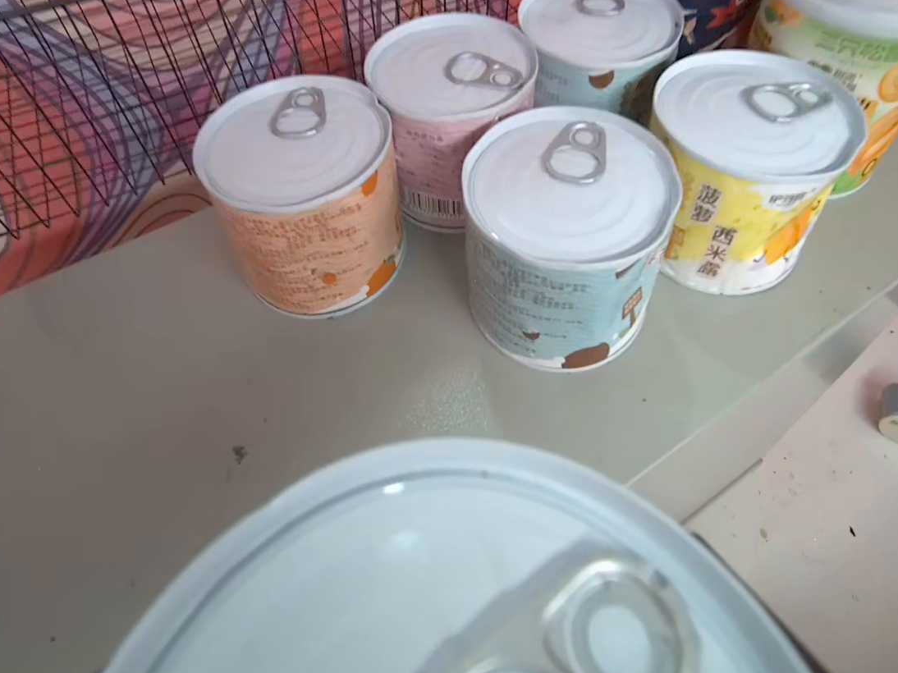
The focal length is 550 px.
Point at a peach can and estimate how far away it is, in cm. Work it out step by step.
Location: (295, 158)
Opposite edges: (283, 78), (315, 316)
Size in pixels = √((315 − 283)² + (316 − 78)²) = 240 px
Physical size ≈ 9.5 cm
Depth = focal length × physical size / size in pixels = 550 × 9.5 / 240 = 21.8 cm
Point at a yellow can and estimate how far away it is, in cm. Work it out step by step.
Location: (759, 125)
Opposite edges: (759, 52), (759, 290)
Size in pixels = 290 − 52 = 238 px
Physical size ≈ 9.3 cm
Depth = focal length × physical size / size in pixels = 550 × 9.3 / 238 = 21.5 cm
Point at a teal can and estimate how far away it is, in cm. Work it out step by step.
Location: (601, 22)
Opposite edges: (523, 30), (674, 55)
Size in pixels = √((674 − 523)² + (55 − 30)²) = 153 px
Physical size ≈ 6.7 cm
Depth = focal length × physical size / size in pixels = 550 × 6.7 / 153 = 24.1 cm
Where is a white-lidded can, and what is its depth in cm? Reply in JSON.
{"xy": [568, 176], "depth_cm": 19.3}
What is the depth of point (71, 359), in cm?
22.9
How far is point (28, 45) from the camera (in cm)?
36.6
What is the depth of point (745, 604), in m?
0.079
